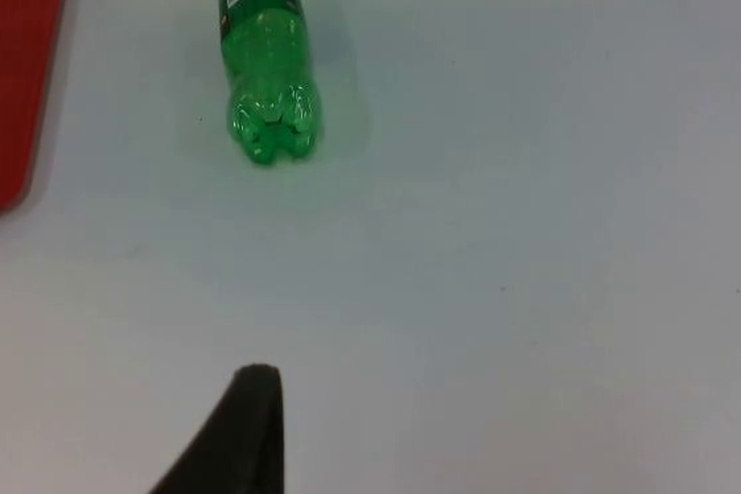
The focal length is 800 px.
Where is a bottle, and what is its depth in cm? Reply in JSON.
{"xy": [275, 107], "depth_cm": 50.7}
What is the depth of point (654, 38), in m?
0.58
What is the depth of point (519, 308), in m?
0.45
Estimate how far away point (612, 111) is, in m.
0.54
